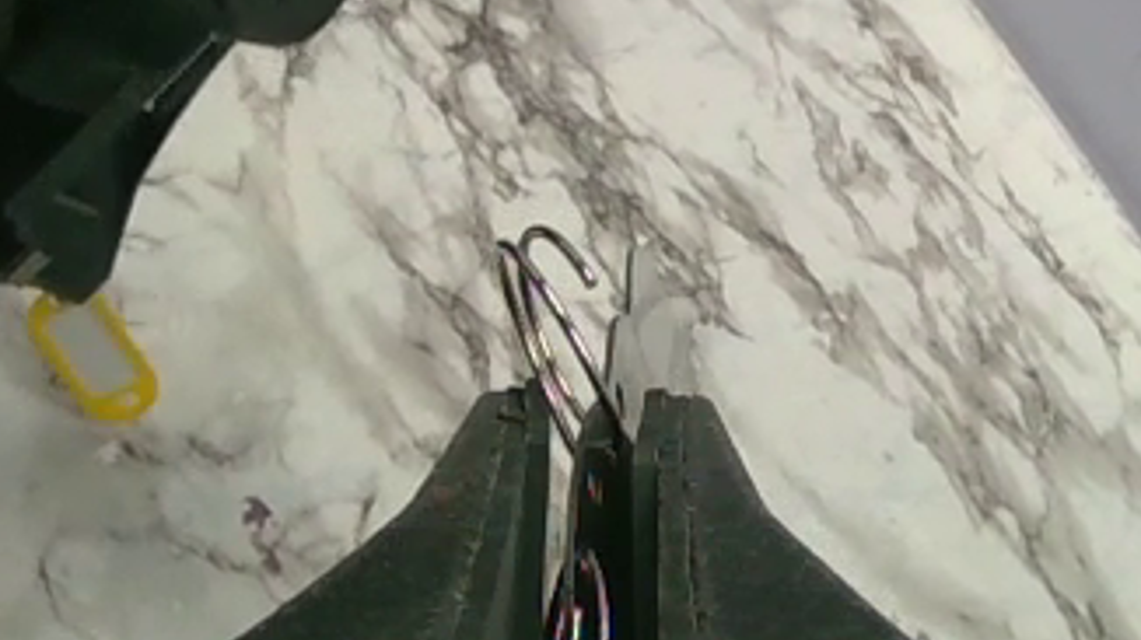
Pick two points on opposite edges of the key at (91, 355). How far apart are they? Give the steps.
Actual span ≈ 2.7 cm
Edges: (53, 381), (132, 329)
Span in pixels = √((132 − 53)² + (381 − 329)²) = 95 px
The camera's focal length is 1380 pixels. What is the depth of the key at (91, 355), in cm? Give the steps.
Distance = focal length × actual span / span in pixels = 1380 × 2.7 / 95 = 39.2 cm
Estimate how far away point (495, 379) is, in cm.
47.8
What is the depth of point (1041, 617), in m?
0.540
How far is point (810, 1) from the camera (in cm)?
70.3
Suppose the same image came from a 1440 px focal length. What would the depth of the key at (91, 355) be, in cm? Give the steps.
Distance = focal length × actual span / span in pixels = 1440 × 2.7 / 95 = 40.9 cm
